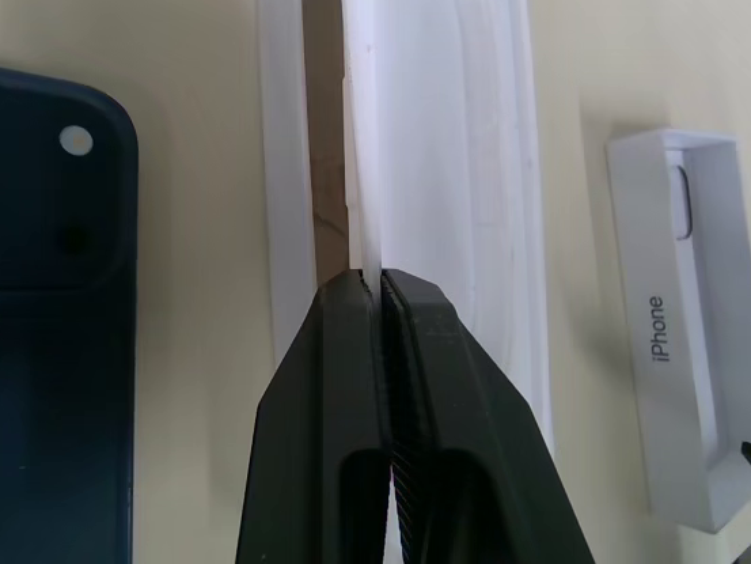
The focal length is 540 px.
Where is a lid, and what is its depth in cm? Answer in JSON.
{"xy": [685, 362], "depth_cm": 24.0}
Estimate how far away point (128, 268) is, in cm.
11.5
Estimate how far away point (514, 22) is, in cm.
17.9
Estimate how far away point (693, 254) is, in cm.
28.4
